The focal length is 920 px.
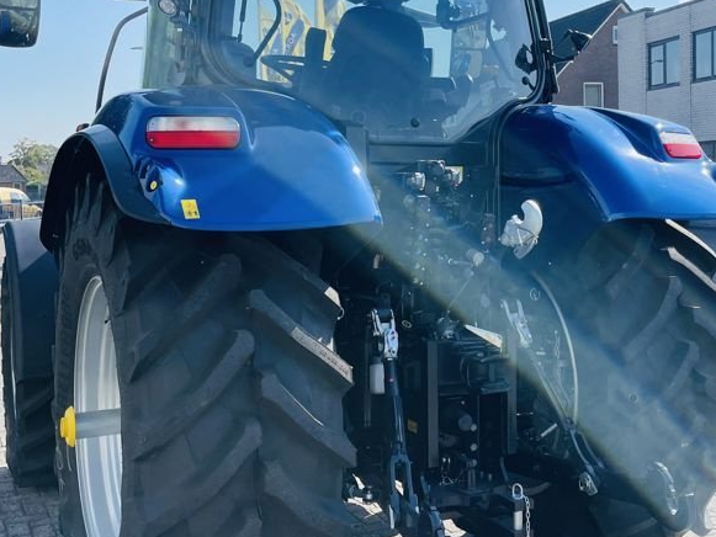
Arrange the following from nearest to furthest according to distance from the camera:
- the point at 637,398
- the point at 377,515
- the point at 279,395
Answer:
the point at 279,395 < the point at 637,398 < the point at 377,515

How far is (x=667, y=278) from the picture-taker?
3084 millimetres

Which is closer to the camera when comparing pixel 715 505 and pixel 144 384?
pixel 144 384

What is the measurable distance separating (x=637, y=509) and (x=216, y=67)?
2174 millimetres

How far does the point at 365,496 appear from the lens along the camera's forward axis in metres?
3.20

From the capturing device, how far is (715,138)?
26.1 m

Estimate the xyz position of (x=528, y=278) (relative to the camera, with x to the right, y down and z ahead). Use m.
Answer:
(0.62, 0.04, 3.31)

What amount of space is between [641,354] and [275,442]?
1.28 meters

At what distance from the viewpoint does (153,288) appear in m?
2.61

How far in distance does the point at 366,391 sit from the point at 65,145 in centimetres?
143

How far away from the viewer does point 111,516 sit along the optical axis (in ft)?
11.5

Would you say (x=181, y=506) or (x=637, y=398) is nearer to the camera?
(x=181, y=506)

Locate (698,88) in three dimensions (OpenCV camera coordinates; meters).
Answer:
(10.21, -5.43, 26.68)

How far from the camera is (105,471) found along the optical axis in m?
3.60

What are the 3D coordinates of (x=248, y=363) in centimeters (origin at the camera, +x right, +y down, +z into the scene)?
(-29, 25, 251)

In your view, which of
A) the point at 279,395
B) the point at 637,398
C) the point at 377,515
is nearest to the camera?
the point at 279,395

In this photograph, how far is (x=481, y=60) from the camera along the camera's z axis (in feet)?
12.3

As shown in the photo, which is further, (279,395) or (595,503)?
(595,503)

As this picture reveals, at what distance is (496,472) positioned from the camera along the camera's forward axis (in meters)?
3.18

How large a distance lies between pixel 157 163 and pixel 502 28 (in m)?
1.83

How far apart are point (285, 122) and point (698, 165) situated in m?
1.56

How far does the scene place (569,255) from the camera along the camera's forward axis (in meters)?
3.29

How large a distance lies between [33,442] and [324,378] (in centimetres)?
307
